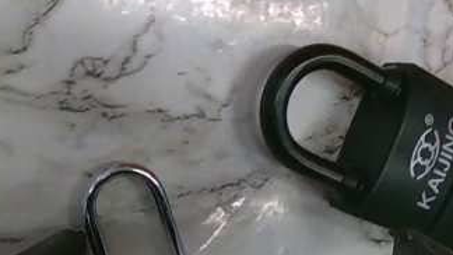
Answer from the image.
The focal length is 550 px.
Input: Tapping the black padlock on its right edge sends it which way, toward the centre or away from the centre of the image?
Output: toward the centre
Input: After spinning the image half a turn, is the black padlock on the left-hand side?
Output: yes
